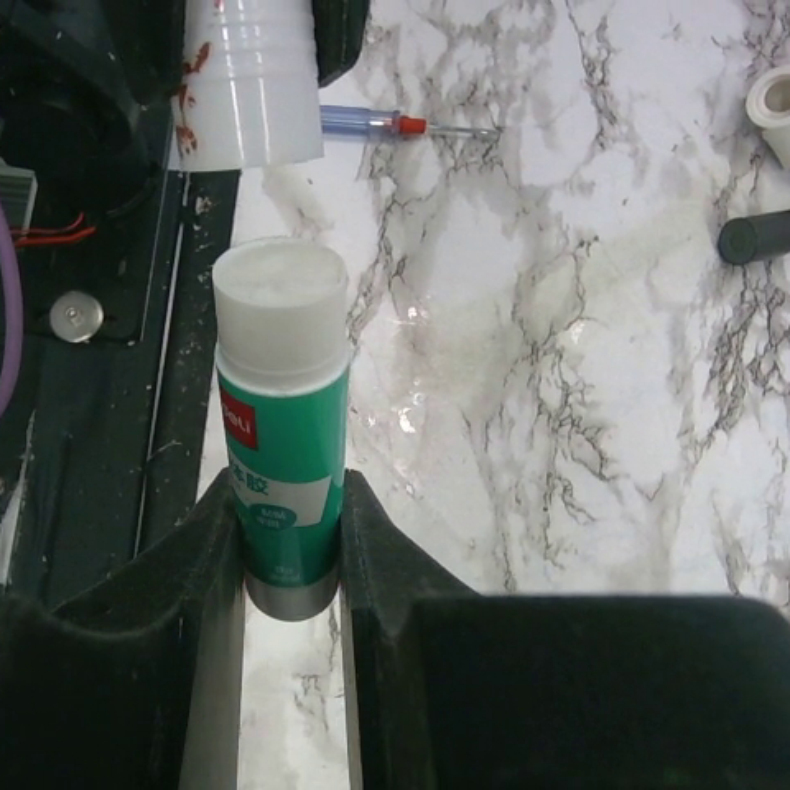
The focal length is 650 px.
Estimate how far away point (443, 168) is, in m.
0.397
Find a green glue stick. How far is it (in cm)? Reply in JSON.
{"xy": [282, 357], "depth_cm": 8.3}
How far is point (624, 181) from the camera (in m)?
0.401
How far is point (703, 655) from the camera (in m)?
0.031
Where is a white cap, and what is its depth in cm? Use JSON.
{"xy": [278, 287], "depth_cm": 8.0}
